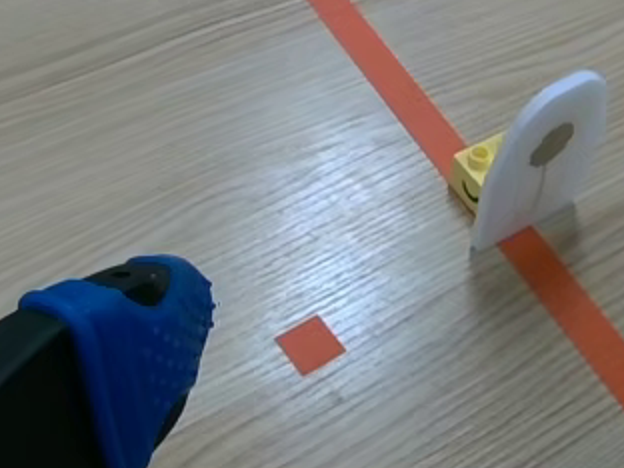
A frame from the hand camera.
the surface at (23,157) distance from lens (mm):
357
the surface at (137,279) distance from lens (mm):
106
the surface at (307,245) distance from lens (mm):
332
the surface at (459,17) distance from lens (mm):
407
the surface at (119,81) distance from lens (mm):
381
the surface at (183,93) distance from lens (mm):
378
